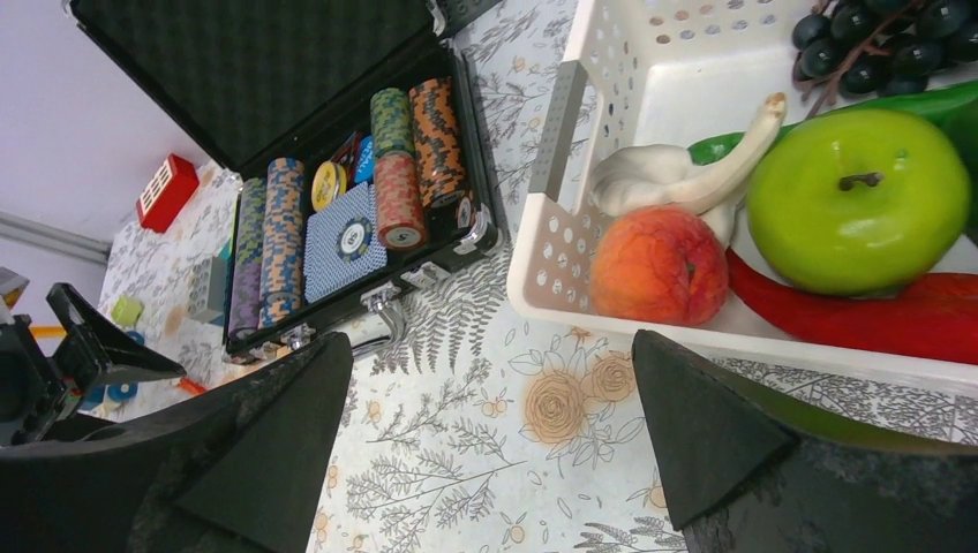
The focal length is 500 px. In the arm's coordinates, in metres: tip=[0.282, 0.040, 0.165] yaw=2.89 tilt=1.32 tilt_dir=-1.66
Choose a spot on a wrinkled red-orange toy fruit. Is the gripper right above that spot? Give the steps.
Wrinkled red-orange toy fruit: pixel (660, 285)
Spot straight below the gripper: (654, 410)
Gap right in the picture ~ 0.031 m
Gap up in the picture ~ 0.042 m
Picture right, in the arm's axes = (cos(yaw), sin(yaw)) = (cos(2.89), sin(2.89)) = (-0.969, 0.249)
Picture up, in the arm's axes = (-sin(yaw), cos(yaw)) = (-0.249, -0.969)
Move = gap right * picture right + gap up * picture up = 0.031 * (-0.969, 0.249) + 0.042 * (-0.249, -0.969) = (-0.040, -0.033) m
New position = tip + move = (0.282, 0.040) + (-0.040, -0.033) = (0.242, 0.007) m
Length of the move = sqrt((-0.040)**2 + (-0.033)**2) = 0.052 m
Lined up (within 0.02 m)? 0.052 >= 0.02, so no
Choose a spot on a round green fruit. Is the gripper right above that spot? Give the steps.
Round green fruit: pixel (860, 187)
Spot straight below the gripper: (654, 410)
Gap right in the picture ~ 0.110 m
Gap up in the picture ~ 0.066 m
Picture right, in the arm's axes = (cos(yaw), sin(yaw)) = (cos(2.89), sin(2.89)) = (-0.969, 0.249)
Picture up, in the arm's axes = (-sin(yaw), cos(yaw)) = (-0.249, -0.969)
Move = gap right * picture right + gap up * picture up = 0.110 * (-0.969, 0.249) + 0.066 * (-0.249, -0.969) = (-0.123, -0.037) m
New position = tip + move = (0.282, 0.040) + (-0.123, -0.037) = (0.159, 0.003) m
Length of the move = sqrt((-0.123)**2 + (-0.037)**2) = 0.128 m
Lined up (within 0.02 m)? 0.128 >= 0.02, so no
